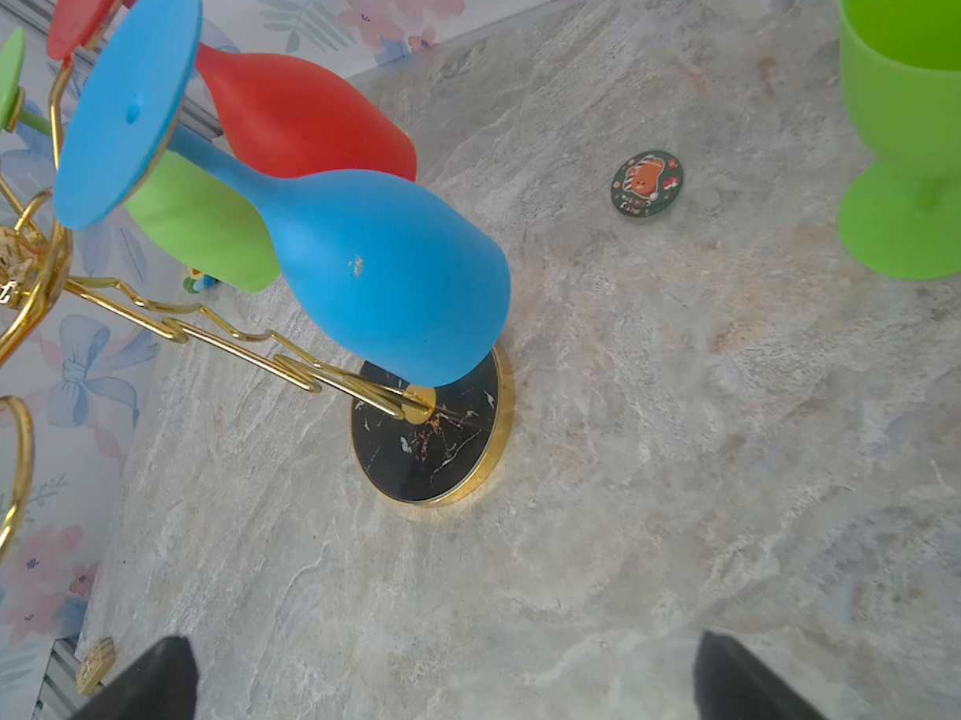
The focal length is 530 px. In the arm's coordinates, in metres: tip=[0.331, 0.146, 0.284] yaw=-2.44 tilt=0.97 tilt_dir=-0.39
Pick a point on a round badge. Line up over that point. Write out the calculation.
Round badge: at (651, 177)
Going straight down, the gripper lands at: (700, 601)
Offset right in the image ≈ 0.013 m (as if seen from straight overhead; perspective puts the point's pixel left of the landing spot)
Offset up in the image ≈ 0.264 m
Image right, in the arm's axes = (cos(yaw), sin(yaw)) = (cos(-2.44), sin(-2.44)) = (-0.764, -0.645)
Image up, in the arm's axes = (-sin(yaw), cos(yaw)) = (0.645, -0.764)
Move = offset right × image right + offset up × image up = 0.013 × (-0.764, -0.645) + 0.264 × (0.645, -0.764) = (0.160, -0.210) m
Target = tip + move = (0.331, 0.146) + (0.160, -0.210) = (0.491, -0.064) m
Distance to move = √(0.160² + (-0.210)²) = 0.264 m
Lined up before moving (within 0.02 m)? 0.264 ≥ 0.02, so no
